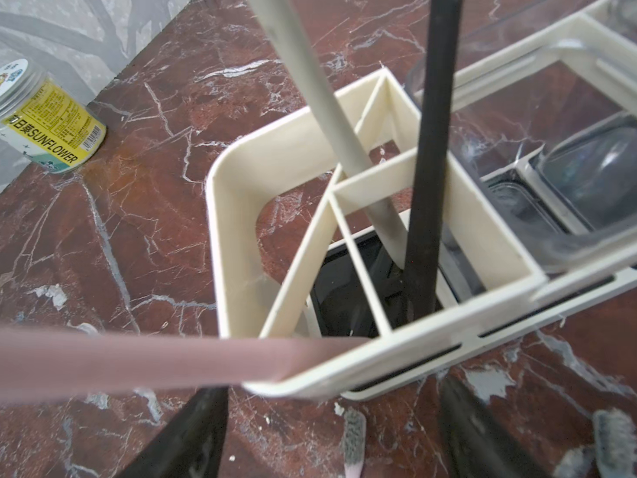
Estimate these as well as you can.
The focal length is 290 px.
Teleop check — nudging the hand 1 in forward, would it still be short of the black toothbrush seen at (428, 200)? No
How far must I translate sideways so my jaws align with the black toothbrush seen at (428, 200)? I need it in inches. Reply in plain English. Something like 1.1 in right.
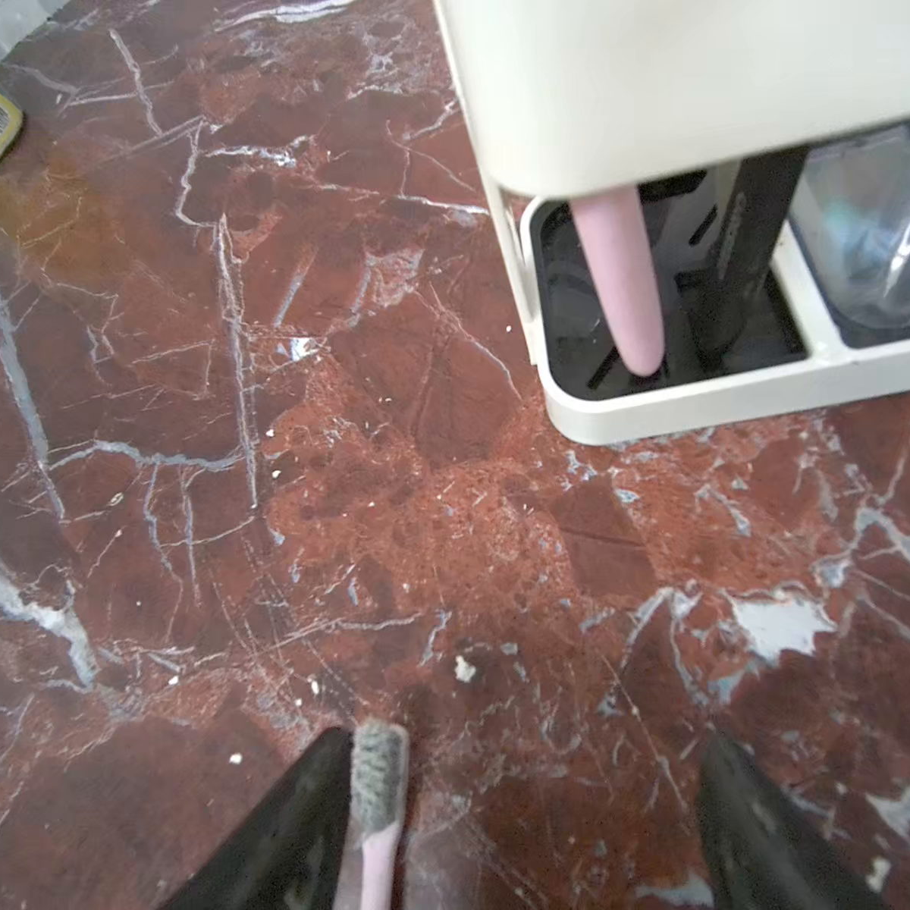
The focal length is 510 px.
Teleop check — nudging the hand 2 in forward, would it still be short of the pink toothbrush seen at (605, 213)? No
How far must I translate sideways so my jaws align with the pink toothbrush seen at (605, 213)? I need it in inches. Reply in plain English. Something like 0.5 in right.
